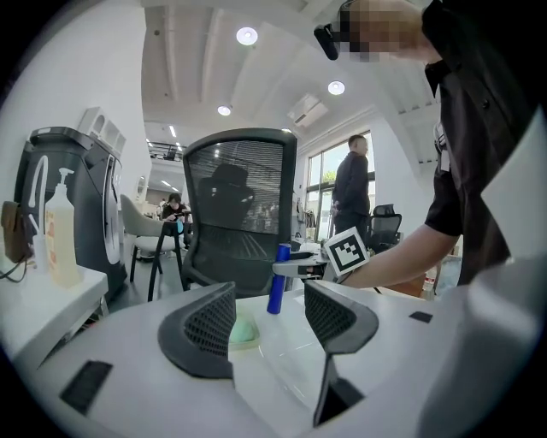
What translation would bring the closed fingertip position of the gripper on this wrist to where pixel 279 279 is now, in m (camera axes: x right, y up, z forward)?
(0.013, -0.077, 0.158)

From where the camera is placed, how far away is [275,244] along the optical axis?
454 mm

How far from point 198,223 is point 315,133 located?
6.319m

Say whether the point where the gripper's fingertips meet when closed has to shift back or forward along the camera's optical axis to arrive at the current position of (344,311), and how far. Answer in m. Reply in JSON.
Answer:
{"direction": "back", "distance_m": 0.056}

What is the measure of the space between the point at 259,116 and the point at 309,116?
7.170 feet

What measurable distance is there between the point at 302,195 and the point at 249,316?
6.437 m

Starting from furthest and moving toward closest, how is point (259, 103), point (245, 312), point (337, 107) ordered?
point (259, 103), point (337, 107), point (245, 312)

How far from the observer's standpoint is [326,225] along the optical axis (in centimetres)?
509.7

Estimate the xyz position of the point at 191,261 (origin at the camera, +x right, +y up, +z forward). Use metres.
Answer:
(-0.348, -0.184, 0.507)

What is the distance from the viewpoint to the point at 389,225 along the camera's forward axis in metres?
1.301

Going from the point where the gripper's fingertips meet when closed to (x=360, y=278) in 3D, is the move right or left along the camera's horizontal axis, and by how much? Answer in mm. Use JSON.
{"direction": "right", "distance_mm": 170}

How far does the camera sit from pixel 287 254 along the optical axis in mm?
285

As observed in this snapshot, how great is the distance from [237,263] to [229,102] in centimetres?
635.5

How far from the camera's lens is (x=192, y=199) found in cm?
51.2

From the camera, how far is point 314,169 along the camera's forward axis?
5.991m

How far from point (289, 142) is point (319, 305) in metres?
0.366

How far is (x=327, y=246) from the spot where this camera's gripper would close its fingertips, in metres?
0.144

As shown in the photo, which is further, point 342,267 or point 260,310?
point 260,310

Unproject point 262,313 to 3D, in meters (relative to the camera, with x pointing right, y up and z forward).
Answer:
(-0.020, -0.246, 0.295)

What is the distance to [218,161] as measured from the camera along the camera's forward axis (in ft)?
1.321

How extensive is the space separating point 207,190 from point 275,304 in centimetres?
45.6

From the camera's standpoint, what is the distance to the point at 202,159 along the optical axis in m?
0.422

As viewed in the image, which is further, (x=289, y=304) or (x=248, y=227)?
(x=248, y=227)

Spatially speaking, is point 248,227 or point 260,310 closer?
point 260,310

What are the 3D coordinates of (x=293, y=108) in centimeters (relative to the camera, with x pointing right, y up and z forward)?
(92.0, 444.5, 415.6)

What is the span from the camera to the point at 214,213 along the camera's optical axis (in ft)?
1.621

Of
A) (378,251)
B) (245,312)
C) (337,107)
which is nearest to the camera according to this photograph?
(245,312)
